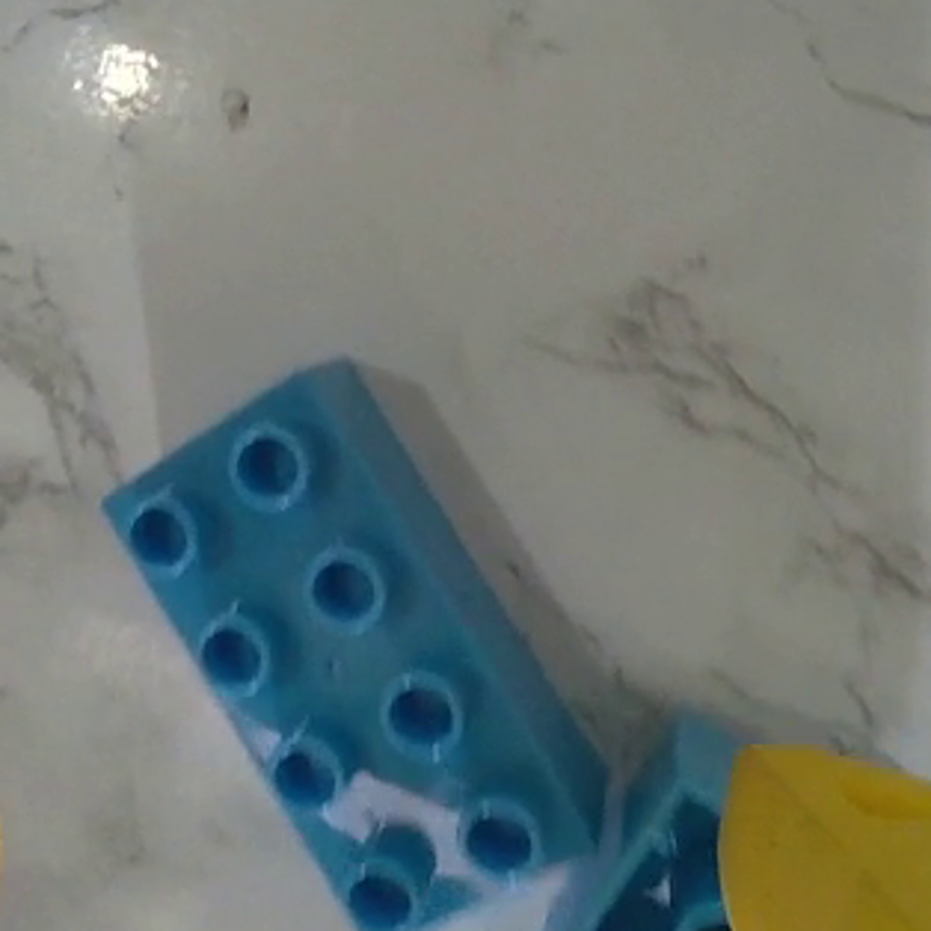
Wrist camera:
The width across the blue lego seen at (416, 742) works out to 3.4 centimetres.
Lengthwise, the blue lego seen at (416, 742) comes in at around 6.0 centimetres.
